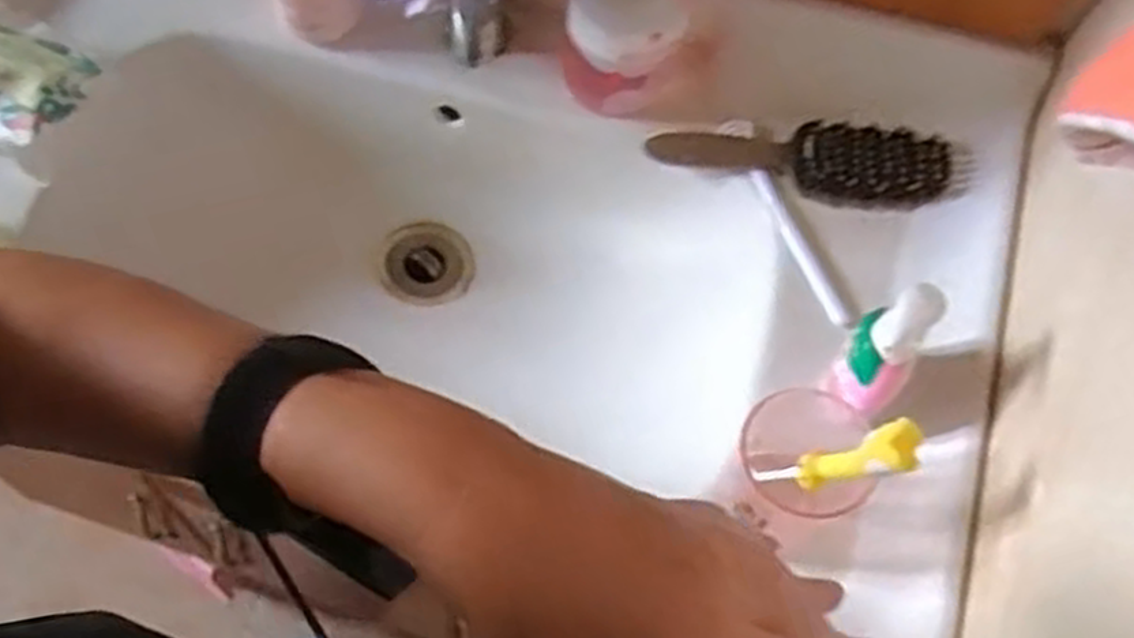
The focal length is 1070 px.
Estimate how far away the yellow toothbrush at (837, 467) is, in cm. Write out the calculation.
Edges: (755, 483), (919, 429)
True span across the view ≈ 9.8 cm
Span in pixels = √((919 - 755)² + (483 - 429)²) = 173 px
Distance = focal length × true span / span in pixels = 1070 × 9.8 / 173 = 60.6 cm
